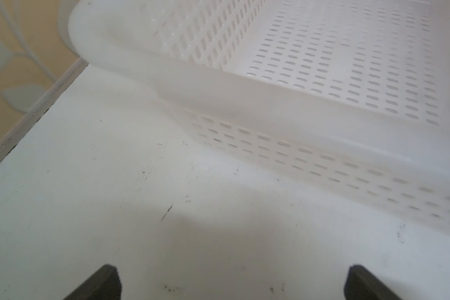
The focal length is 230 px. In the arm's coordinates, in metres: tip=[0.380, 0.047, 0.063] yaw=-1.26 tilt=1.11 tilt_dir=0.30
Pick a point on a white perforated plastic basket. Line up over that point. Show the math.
White perforated plastic basket: at (366, 66)
Where the gripper would land: (230, 296)
Error right in the image ≈ 0.134 m
Error up in the image ≈ 0.179 m
Image right, in the arm's axes = (cos(yaw), sin(yaw)) = (cos(-1.26), sin(-1.26)) = (0.306, -0.952)
Image up, in the arm's axes = (-sin(yaw), cos(yaw)) = (0.952, 0.306)
Move = error right · image right + error up · image up = 0.134 · (0.306, -0.952) + 0.179 · (0.952, 0.306) = (0.211, -0.073) m
Goal = tip + move = (0.380, 0.047) + (0.211, -0.073) = (0.591, -0.026) m
Length of the move = √(0.211² + (-0.073)²) = 0.223 m
Lined up to begin with (within 0.02 m)? 0.223 ≥ 0.02, so no
